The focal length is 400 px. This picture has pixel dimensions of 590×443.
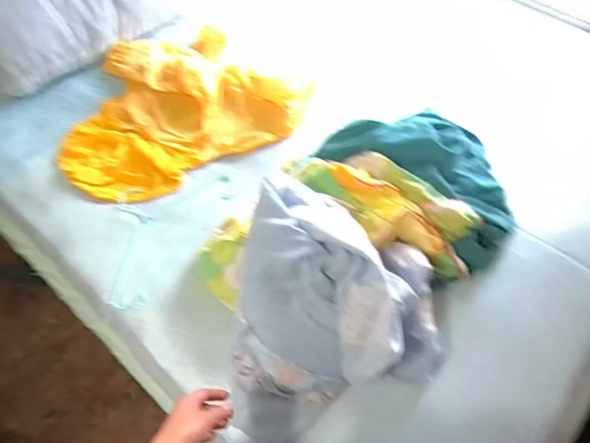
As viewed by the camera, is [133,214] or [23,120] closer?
[133,214]

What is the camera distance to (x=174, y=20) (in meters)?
1.242

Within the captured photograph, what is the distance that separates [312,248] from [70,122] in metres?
0.859

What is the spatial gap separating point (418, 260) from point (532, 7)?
1065 millimetres

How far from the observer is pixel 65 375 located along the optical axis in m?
1.188

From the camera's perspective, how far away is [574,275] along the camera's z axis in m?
0.767

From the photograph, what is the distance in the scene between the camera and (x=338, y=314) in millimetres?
605

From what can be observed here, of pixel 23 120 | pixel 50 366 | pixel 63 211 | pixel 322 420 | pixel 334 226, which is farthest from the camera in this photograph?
pixel 50 366

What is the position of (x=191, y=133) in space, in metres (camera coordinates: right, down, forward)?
(-0.270, -0.230, 1.038)

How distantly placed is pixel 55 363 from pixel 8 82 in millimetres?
820

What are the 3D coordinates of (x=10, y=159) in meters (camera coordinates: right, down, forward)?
(-0.722, -0.157, 1.010)

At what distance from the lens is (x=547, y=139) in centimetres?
111.8

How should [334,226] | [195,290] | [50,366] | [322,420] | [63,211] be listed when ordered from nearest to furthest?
[334,226]
[322,420]
[195,290]
[63,211]
[50,366]

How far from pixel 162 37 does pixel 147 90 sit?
0.246m

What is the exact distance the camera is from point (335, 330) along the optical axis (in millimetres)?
620

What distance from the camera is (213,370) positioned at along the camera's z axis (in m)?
0.780

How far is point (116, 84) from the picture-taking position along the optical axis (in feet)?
3.816

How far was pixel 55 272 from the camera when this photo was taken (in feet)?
2.932

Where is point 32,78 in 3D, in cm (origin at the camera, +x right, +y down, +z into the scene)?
(-72.1, -39.4, 109.2)

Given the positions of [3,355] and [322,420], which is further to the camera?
[3,355]

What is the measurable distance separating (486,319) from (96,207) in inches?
34.56

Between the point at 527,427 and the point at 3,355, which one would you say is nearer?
the point at 527,427

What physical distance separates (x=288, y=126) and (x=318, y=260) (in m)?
0.522
